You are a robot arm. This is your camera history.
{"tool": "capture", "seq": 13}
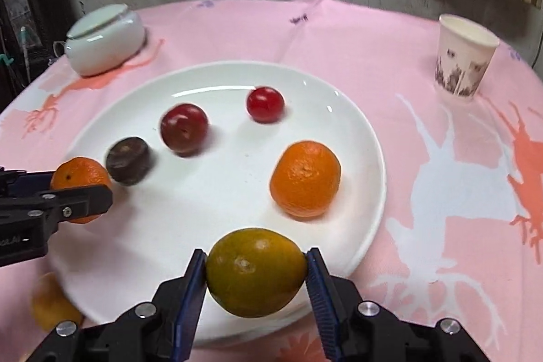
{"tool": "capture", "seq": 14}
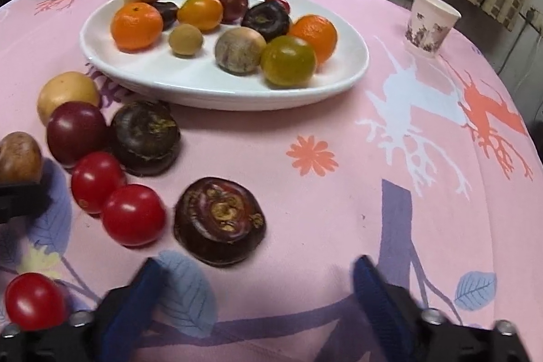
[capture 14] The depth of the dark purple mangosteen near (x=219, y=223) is 12 centimeters.
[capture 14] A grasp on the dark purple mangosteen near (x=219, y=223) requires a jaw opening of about 4 centimeters.
